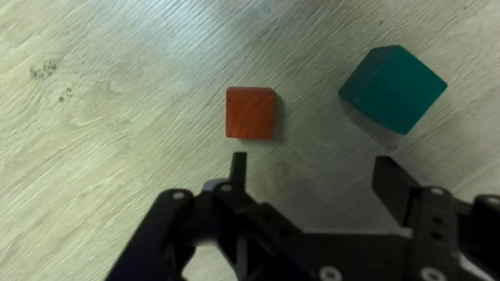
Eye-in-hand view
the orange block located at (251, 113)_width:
4.0 cm.
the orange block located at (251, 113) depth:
22.6 cm.
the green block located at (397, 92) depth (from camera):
21.3 cm.
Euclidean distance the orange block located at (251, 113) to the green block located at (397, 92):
11.0 cm.
